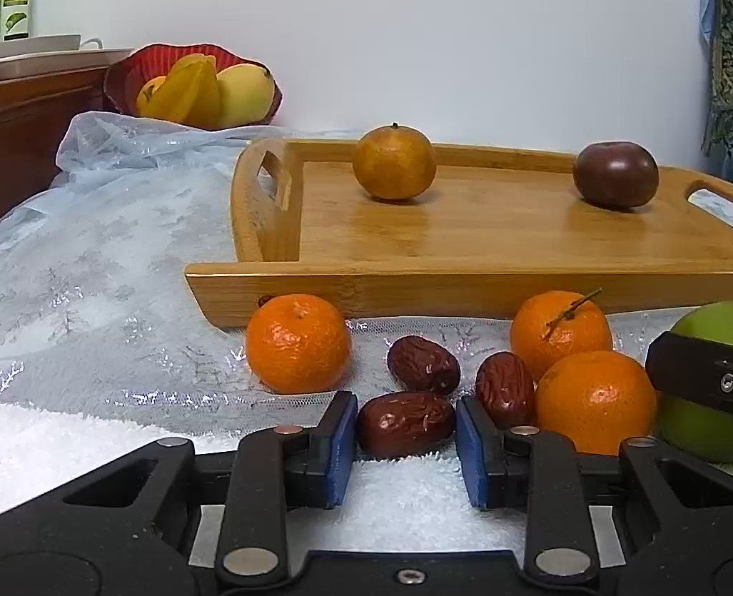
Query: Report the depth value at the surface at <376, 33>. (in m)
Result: around 0.696 m
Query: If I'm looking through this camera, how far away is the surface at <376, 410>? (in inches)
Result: around 5.6 in
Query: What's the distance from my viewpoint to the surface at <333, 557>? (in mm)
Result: around 65 mm
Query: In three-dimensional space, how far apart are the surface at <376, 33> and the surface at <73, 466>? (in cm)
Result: around 71.3 cm
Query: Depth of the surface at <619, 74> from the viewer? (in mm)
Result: around 726 mm
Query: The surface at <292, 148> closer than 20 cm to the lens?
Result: no
